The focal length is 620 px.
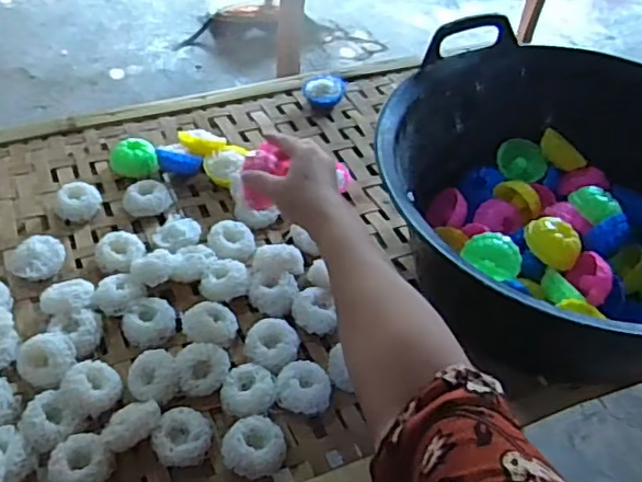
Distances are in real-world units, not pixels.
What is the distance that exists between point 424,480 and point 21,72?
1.50 m

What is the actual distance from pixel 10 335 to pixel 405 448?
16.41 inches

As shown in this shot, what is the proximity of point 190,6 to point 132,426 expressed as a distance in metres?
1.50

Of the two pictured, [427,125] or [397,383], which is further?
[427,125]

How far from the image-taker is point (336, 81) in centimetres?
91.5

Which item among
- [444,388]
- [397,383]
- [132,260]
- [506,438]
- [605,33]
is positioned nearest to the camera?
[506,438]

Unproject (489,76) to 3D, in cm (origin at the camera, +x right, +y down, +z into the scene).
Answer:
(19.6, -19.3, 73.1)

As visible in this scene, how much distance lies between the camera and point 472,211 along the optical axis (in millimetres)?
718

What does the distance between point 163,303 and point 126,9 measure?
1351 millimetres

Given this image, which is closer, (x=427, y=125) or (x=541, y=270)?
(x=541, y=270)

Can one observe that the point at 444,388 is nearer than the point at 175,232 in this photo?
Yes

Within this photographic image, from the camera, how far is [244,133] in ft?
2.85

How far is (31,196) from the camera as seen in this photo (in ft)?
2.50

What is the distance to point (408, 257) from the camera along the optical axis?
2.348 ft

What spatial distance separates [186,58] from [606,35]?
3.733 feet

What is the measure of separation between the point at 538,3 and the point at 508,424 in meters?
1.41

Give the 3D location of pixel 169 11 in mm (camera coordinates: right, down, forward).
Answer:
(-424, -641, 1738)

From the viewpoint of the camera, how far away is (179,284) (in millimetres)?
669

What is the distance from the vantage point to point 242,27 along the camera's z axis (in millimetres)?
1667

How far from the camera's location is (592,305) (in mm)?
616

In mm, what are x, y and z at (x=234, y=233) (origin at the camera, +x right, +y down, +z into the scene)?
(-97, -8, 700)

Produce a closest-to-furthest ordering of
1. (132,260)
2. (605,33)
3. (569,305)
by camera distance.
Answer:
(569,305) → (132,260) → (605,33)

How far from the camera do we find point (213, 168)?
0.78 m
